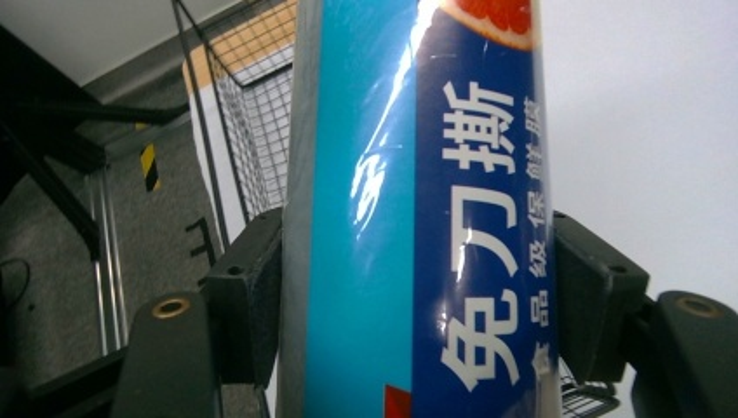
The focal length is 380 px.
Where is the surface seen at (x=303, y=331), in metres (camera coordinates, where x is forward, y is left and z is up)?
(0.068, 0.012, -0.022)

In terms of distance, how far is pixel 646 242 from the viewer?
0.836 feet

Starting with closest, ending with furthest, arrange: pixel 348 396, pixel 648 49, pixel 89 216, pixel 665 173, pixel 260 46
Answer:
pixel 348 396, pixel 665 173, pixel 648 49, pixel 260 46, pixel 89 216

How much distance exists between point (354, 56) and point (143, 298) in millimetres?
1306

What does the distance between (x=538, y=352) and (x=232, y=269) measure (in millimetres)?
58

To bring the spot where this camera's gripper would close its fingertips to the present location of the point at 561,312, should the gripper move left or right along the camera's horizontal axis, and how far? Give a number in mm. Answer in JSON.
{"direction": "right", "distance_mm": 32}

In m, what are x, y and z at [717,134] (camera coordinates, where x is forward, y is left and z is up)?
(0.271, -0.251, 0.054)

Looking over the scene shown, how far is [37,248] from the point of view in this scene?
1326mm

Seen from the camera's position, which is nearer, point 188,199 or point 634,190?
point 634,190

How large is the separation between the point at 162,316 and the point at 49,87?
1.444 metres

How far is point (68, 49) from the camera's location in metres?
1.253

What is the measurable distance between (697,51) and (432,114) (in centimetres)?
35.9

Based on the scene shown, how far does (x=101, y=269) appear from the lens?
47.96 inches

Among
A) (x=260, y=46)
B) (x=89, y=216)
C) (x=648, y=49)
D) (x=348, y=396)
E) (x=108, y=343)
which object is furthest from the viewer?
(x=89, y=216)

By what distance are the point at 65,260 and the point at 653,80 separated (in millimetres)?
1619

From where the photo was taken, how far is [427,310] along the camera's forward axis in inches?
2.41

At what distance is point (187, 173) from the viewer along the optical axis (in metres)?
1.289

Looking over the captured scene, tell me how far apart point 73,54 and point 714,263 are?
66.80 inches

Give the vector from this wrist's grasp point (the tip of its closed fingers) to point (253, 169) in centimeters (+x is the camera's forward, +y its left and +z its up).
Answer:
(20.7, 10.8, 4.1)

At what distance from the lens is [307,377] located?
0.067 metres

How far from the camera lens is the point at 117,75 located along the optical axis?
1.415 meters

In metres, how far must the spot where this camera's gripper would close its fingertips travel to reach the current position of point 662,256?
0.231

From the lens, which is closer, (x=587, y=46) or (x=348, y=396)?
(x=348, y=396)

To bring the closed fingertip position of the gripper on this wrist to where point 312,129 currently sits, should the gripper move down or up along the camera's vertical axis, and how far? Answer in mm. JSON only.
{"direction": "up", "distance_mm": 23}

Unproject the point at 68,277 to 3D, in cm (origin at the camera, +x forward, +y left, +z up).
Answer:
(124.1, 99.6, -22.7)

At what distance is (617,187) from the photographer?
0.273 meters
